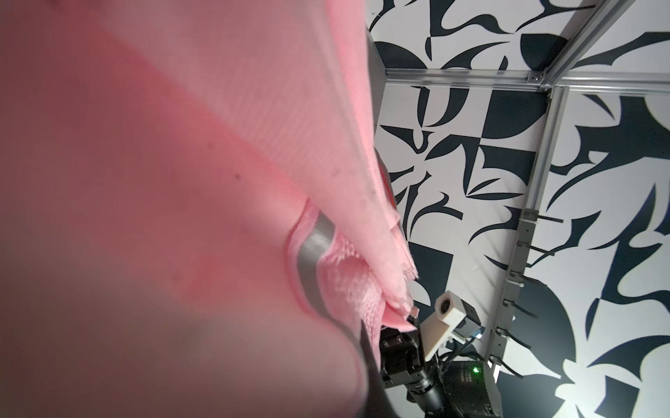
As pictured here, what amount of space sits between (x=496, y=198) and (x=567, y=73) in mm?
318

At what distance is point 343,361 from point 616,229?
82.1 centimetres

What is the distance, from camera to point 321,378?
0.209 feet

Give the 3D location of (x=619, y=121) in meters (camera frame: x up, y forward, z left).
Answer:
(0.175, 0.556, -0.659)

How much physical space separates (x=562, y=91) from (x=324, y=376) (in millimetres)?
810

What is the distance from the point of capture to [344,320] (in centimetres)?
7.1

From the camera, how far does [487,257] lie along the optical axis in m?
0.662

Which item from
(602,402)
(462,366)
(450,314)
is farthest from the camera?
(602,402)

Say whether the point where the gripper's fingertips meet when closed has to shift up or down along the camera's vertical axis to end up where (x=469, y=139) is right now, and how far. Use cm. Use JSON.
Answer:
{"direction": "up", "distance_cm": 21.6}

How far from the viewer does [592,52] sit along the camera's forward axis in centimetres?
49.3

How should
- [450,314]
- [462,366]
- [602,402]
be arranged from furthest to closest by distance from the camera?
[602,402], [462,366], [450,314]

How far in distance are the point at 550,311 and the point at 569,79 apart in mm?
544

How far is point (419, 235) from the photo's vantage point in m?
0.733

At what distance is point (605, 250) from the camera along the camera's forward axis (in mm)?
565

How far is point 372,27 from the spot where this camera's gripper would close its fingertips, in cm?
64.7

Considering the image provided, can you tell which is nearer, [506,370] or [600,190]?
[600,190]

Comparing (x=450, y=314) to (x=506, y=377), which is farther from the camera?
(x=506, y=377)

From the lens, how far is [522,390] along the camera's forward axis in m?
0.625

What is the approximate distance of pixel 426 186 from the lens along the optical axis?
72.6cm

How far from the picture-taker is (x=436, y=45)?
0.588 meters

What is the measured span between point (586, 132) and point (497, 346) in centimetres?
55.8

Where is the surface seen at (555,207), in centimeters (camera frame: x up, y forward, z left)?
(-1.8, 60.3, -54.6)

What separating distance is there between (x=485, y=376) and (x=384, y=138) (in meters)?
0.623

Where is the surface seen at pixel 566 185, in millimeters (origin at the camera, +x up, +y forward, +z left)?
(34, 594, -566)

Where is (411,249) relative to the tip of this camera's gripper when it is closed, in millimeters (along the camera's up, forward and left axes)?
(-94, 647, -218)

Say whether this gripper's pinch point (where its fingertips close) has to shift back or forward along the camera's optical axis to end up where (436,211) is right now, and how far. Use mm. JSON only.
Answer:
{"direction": "forward", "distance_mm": 620}

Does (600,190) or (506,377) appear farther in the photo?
(506,377)
